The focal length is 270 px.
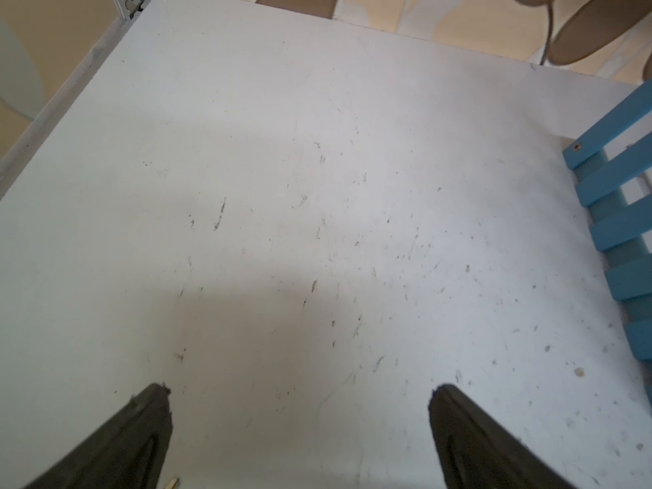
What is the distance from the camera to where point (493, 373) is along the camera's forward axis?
0.548 feet

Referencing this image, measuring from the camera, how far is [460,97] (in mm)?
283

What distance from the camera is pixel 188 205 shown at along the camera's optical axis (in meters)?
0.18

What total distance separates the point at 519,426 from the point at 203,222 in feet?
0.70

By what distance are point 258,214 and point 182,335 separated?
84 millimetres

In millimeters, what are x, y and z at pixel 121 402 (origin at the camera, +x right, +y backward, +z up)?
(-99, -124, -72)

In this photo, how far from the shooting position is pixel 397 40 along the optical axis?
1.022ft

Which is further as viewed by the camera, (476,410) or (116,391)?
(116,391)

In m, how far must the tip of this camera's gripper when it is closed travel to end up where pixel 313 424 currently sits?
0.06

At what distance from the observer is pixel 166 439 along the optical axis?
9.5 centimetres

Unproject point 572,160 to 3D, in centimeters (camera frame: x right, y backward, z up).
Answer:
(21.6, -26.0, 7.0)

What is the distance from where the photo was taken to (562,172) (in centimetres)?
25.9

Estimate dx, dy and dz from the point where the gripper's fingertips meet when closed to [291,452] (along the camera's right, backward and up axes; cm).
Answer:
(-0.9, -3.5, -4.3)

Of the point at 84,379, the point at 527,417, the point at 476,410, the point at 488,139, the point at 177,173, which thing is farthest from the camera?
the point at 488,139

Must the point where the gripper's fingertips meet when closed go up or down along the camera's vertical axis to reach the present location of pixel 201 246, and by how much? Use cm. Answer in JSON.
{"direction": "up", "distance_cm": 4.9}

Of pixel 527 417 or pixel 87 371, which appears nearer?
pixel 87 371

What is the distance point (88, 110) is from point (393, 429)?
0.29 m

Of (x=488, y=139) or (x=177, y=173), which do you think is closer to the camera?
(x=177, y=173)

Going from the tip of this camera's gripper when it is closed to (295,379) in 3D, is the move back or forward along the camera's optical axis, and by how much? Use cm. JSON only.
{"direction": "forward", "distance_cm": 4.9}

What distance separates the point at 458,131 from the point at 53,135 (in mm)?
325

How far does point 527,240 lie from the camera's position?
0.22 metres

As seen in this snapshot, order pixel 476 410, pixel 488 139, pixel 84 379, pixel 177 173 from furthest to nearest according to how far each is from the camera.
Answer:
pixel 488 139 → pixel 177 173 → pixel 84 379 → pixel 476 410

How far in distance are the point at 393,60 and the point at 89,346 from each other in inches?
13.44

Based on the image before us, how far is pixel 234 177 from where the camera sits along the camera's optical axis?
0.19 meters

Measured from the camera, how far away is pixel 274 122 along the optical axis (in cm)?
22.3

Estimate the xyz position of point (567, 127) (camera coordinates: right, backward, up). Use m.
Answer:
(0.236, -0.291, 0.108)

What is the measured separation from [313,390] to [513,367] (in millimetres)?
120
